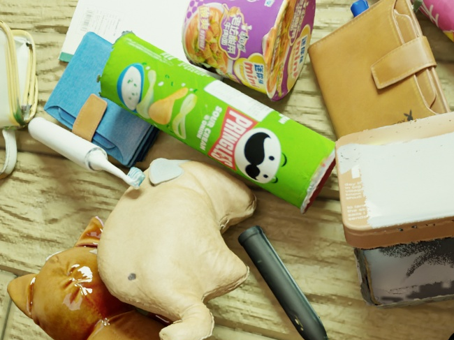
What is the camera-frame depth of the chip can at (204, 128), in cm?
60.7
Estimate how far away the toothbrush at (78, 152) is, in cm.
65.9
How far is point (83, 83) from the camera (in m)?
0.67
